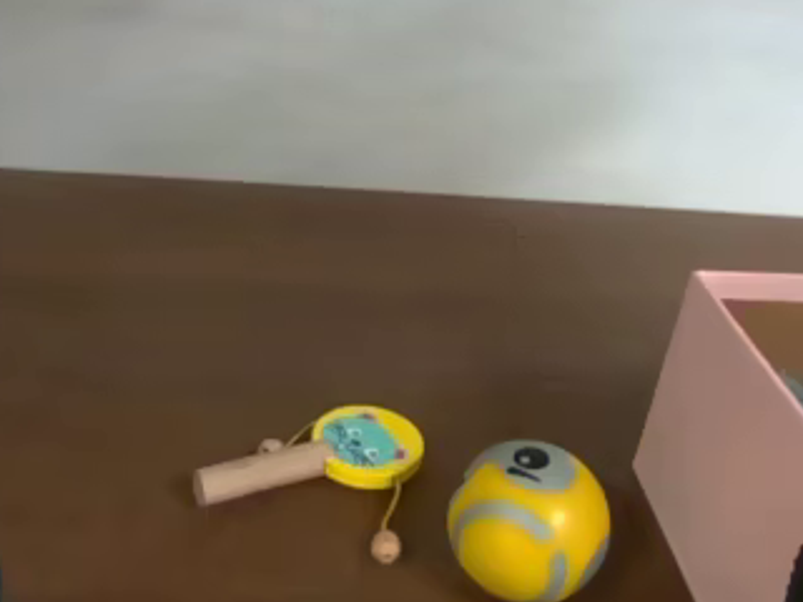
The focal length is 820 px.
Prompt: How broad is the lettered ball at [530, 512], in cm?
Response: 5.4 cm

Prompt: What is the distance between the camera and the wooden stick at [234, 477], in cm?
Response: 32.5 cm

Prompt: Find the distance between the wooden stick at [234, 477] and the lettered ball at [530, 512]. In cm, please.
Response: 12.2 cm

